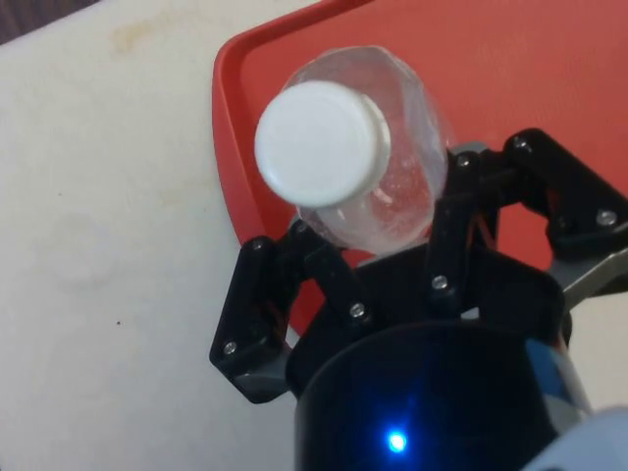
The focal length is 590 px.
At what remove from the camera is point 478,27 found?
42.4cm

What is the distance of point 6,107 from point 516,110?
0.391 metres

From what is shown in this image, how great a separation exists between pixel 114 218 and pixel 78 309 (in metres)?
0.086

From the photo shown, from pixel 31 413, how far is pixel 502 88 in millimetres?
473

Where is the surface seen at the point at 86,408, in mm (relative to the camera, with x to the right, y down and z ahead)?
(-199, 141, 522)

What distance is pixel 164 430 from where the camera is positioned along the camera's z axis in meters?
0.518

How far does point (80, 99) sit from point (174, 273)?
0.153 metres

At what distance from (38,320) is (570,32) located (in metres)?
0.471

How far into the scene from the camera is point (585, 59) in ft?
1.380

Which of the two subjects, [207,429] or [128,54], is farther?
[207,429]

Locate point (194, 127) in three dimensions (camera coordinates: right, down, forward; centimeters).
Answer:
(-9.4, -9.2, 46.2)

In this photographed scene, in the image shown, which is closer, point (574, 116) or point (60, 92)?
point (574, 116)

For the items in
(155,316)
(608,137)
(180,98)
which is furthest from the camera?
(155,316)

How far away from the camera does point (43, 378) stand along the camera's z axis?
52.0cm

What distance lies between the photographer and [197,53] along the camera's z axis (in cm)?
45.1

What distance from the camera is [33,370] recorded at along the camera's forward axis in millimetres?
520

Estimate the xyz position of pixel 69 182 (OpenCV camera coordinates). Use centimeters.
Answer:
(-19.8, -5.1, 48.2)

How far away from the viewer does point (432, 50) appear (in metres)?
0.431

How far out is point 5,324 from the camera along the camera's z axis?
0.513 metres

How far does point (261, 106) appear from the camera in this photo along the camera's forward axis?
45.1 cm

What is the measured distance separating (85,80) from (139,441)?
30.4 centimetres

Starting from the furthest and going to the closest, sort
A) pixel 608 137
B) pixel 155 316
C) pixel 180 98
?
pixel 155 316, pixel 180 98, pixel 608 137

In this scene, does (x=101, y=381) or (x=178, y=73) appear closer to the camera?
(x=178, y=73)
